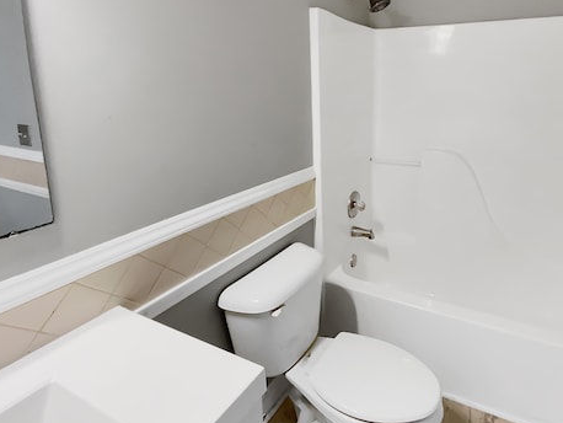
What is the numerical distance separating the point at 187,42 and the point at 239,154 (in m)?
0.37

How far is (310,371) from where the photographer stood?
145cm

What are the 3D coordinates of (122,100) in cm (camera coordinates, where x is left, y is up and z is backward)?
(38, 26, -107)

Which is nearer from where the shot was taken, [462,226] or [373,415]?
[373,415]

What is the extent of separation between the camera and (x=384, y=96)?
229 centimetres

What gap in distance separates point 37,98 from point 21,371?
0.54 metres

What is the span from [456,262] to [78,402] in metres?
1.85

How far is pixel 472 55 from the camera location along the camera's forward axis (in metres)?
2.02

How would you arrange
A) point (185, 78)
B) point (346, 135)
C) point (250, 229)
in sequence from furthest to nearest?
1. point (346, 135)
2. point (250, 229)
3. point (185, 78)

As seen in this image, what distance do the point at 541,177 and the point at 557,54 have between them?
0.53 m

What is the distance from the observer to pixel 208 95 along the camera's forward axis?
4.28 ft

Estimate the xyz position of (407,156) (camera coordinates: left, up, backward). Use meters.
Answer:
(-0.67, 0.29, -2.28)

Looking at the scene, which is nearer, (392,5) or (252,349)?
(252,349)

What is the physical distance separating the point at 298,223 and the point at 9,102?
1.09 m

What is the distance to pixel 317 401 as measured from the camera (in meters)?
1.37

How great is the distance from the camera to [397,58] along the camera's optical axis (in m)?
2.21

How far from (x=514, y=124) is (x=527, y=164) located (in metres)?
0.20

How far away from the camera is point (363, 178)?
7.54 ft

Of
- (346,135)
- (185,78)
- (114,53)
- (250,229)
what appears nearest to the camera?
(114,53)

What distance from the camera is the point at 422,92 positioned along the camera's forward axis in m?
2.19

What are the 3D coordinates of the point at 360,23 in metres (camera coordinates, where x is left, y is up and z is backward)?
(-0.40, 0.94, -2.21)

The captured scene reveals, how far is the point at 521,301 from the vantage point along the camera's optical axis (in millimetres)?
2020

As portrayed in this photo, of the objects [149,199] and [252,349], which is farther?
[252,349]
